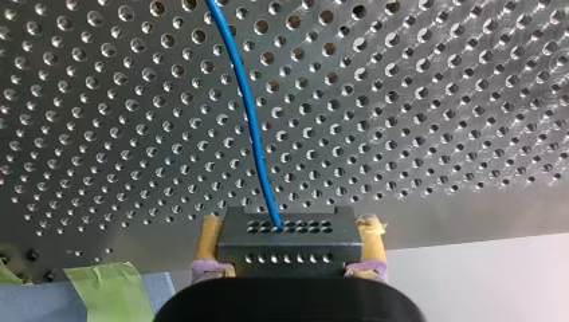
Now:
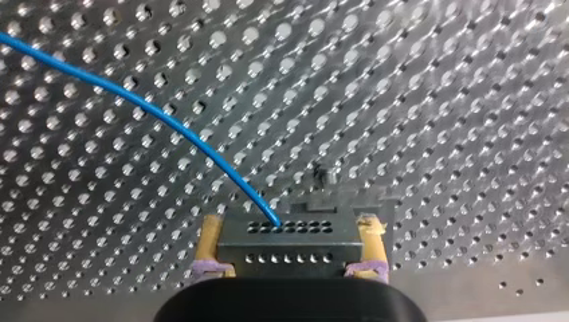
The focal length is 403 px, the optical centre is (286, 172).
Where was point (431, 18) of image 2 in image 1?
out of view
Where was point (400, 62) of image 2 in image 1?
out of view
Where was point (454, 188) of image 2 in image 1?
out of view
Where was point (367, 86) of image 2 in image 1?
out of view
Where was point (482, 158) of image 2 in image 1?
out of view
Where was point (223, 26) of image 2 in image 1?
out of view
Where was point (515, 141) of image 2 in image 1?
out of view
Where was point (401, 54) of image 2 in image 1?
out of view
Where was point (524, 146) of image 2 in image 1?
out of view
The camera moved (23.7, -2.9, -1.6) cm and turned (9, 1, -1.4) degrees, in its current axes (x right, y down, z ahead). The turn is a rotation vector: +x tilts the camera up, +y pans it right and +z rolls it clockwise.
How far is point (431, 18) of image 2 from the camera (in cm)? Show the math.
Match in image 1: out of view, so can't triangulate
Depth ≈ 25.2 cm
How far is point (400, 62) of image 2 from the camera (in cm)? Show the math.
Match in image 1: out of view, so can't triangulate
Depth ≈ 26.4 cm
